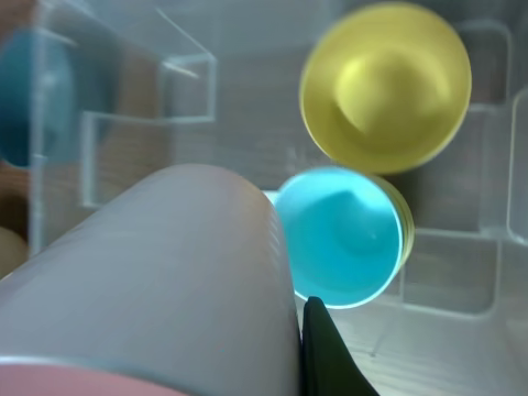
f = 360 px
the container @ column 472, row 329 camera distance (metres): 0.29
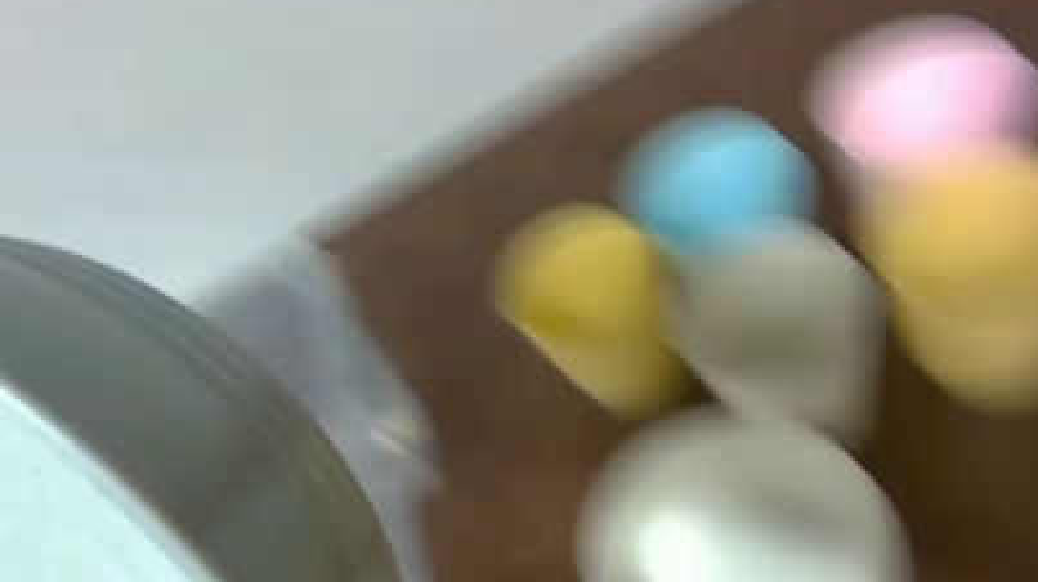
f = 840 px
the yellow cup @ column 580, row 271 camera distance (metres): 0.42
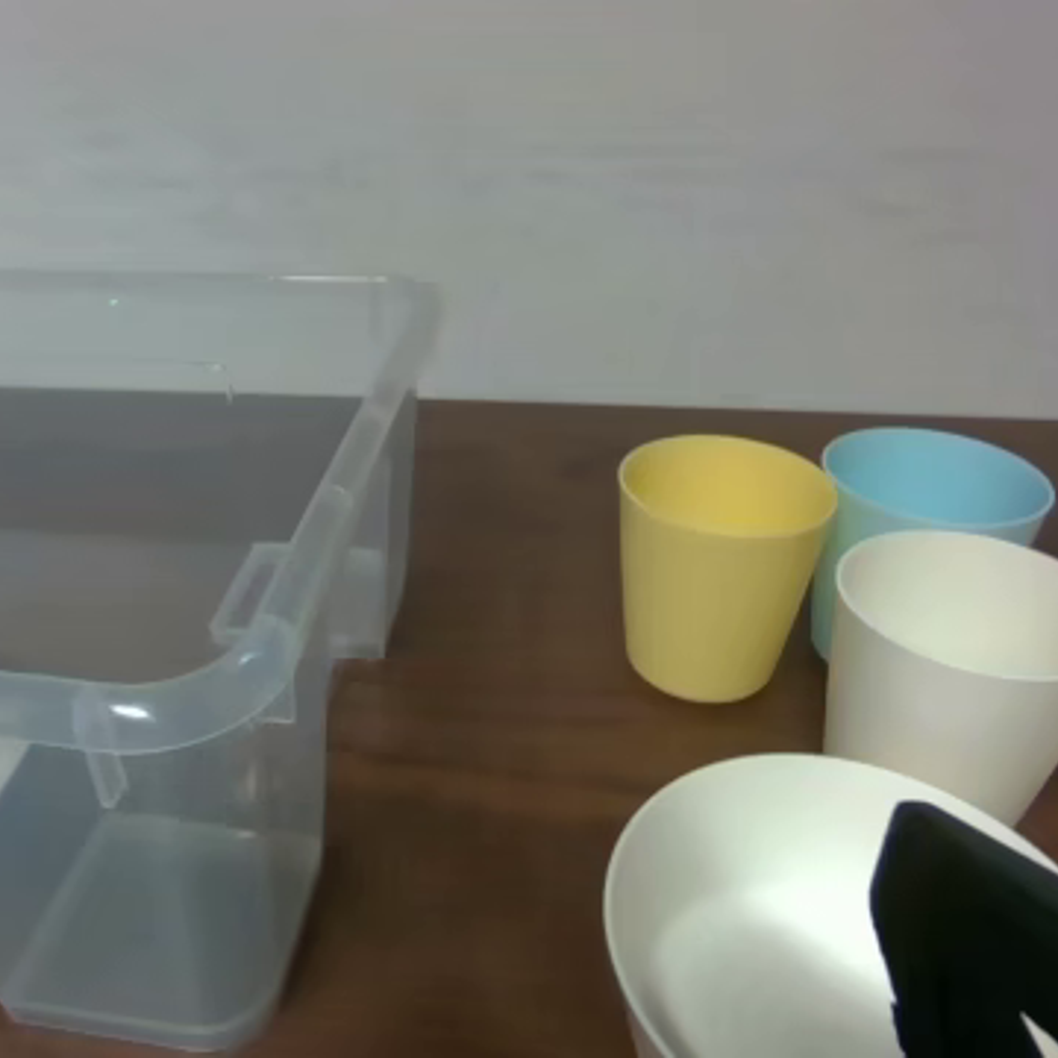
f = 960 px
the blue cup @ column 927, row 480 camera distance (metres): 0.36
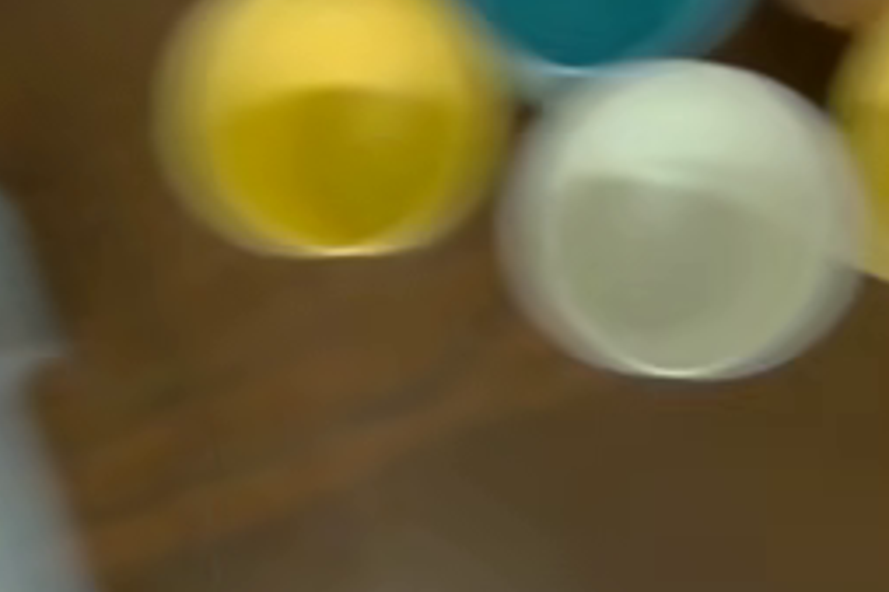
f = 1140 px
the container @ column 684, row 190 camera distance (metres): 0.28
